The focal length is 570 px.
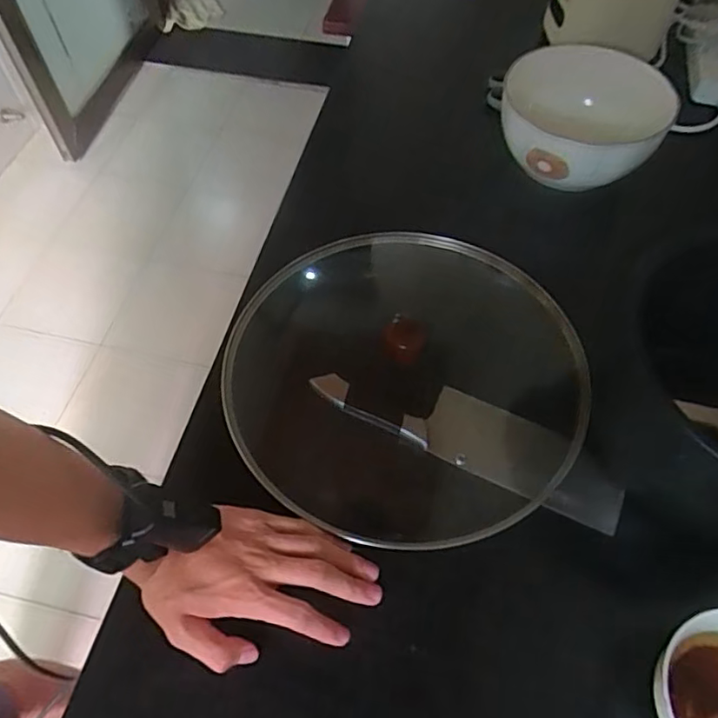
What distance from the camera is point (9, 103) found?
1658 millimetres

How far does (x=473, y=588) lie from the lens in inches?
17.48

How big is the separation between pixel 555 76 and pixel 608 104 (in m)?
0.073

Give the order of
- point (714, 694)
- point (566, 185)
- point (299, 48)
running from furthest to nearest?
point (299, 48)
point (566, 185)
point (714, 694)

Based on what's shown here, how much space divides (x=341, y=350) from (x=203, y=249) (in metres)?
1.262

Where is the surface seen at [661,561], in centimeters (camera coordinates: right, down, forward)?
(24.3, 16.3, 46.1)

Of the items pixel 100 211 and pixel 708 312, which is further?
pixel 100 211

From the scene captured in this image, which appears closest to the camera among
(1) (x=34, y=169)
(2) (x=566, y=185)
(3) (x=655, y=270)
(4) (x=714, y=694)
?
(4) (x=714, y=694)

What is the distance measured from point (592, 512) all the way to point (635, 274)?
0.706 feet

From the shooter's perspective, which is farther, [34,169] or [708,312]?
[34,169]

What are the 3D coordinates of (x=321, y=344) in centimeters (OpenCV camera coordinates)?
(-4.6, -1.7, 69.7)

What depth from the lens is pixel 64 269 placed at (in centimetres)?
170.3

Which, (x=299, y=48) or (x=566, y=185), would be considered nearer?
(x=566, y=185)

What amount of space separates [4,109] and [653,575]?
6.497 ft

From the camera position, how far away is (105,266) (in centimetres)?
173.8

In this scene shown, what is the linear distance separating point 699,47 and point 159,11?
193.2 centimetres

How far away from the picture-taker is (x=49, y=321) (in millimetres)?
1655

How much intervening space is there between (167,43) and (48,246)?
896mm

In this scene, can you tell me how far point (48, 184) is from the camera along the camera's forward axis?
1.714 m

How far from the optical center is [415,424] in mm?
499

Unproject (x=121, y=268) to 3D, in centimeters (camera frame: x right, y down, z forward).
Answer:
(-72.3, -27.6, 174.0)

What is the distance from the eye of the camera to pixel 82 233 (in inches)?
67.96

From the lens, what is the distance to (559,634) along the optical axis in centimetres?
43.9
